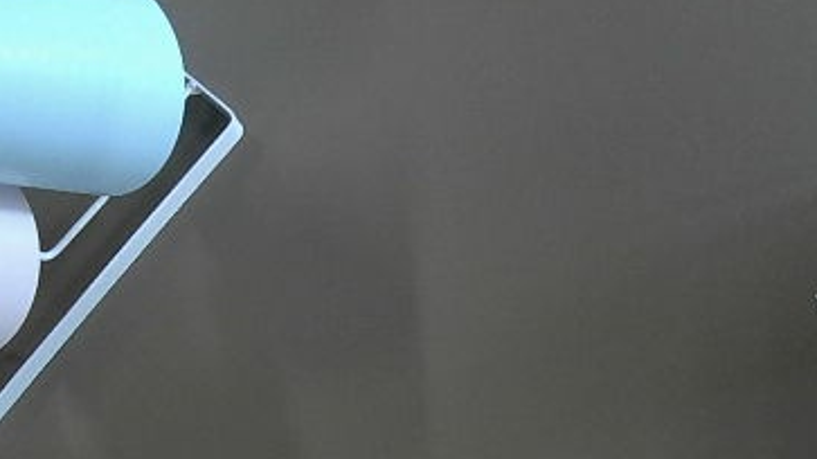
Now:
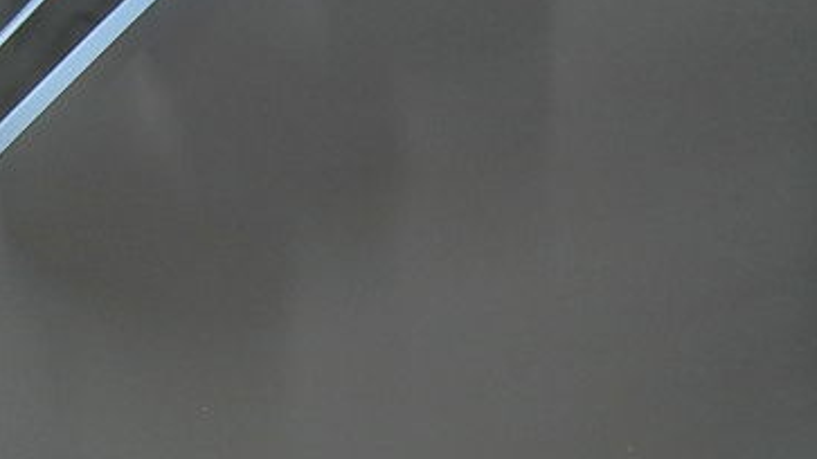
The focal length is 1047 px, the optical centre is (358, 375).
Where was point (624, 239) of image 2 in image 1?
out of view
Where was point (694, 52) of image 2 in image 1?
[552, 338]
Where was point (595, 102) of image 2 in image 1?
[467, 392]
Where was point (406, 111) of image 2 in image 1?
[299, 415]
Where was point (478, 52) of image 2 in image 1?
[358, 356]
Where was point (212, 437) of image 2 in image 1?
out of view
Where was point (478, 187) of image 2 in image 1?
out of view
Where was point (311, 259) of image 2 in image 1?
out of view
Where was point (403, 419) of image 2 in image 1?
out of view
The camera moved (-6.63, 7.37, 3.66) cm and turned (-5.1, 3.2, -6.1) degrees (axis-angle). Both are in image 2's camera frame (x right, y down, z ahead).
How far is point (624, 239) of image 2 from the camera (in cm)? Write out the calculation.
In image 1: out of view, so can't triangulate
Estimated depth ≈ 38.3 cm
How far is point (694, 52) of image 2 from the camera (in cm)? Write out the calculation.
In image 1: (552, 338)
Lens distortion: small
With the camera's turn undone = (552, 338) rotated by (5.1, -3.2, 6.1) degrees = (501, 263)
Shift in y = 263 - 52 = 211 px
Pixels from centre = 263 - 375 = -112 px
Depth = (focal length × move down - pixels from centre × move ahead) / shift = (1047 × 7.37 - (-112) × 3.66) / 211 = (7716.39 - (-409.92)) / 211 = 8126.31 / 211 = 38.5 cm
